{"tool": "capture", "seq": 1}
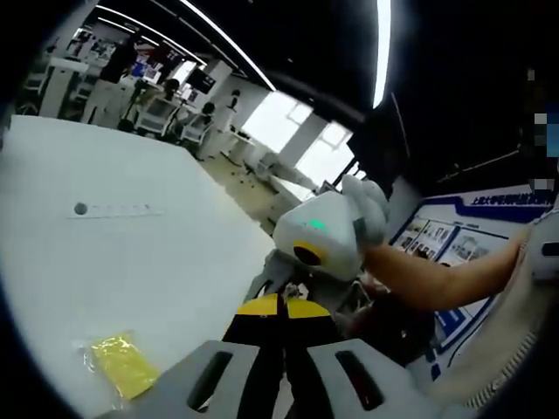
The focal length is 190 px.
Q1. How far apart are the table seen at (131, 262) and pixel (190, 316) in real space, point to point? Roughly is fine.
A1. 16 centimetres

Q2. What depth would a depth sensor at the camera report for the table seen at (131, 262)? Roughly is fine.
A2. 27 centimetres

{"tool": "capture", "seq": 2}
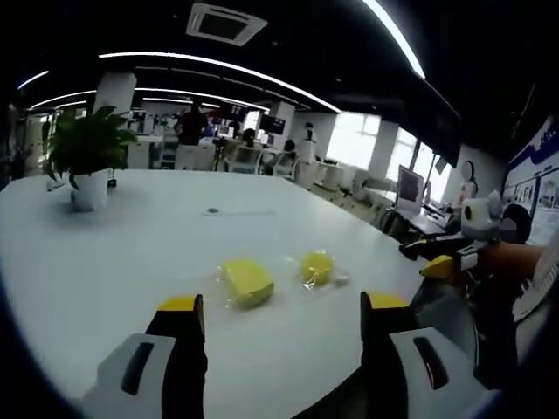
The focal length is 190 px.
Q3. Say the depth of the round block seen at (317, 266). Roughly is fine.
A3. 40 centimetres

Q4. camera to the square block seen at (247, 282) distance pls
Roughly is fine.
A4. 30 centimetres

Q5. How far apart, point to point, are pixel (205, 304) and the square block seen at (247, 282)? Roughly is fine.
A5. 9 centimetres

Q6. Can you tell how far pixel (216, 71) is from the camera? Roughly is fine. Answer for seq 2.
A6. 384 centimetres

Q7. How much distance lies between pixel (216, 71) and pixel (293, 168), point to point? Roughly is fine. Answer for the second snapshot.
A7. 372 centimetres

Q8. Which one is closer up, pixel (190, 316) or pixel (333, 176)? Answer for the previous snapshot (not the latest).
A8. pixel (190, 316)

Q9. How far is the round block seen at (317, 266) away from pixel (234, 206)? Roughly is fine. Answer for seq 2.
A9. 42 centimetres

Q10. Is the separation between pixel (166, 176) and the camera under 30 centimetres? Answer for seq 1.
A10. no

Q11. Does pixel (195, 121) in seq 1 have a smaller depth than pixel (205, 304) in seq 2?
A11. no

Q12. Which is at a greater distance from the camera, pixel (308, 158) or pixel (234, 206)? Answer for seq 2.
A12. pixel (308, 158)

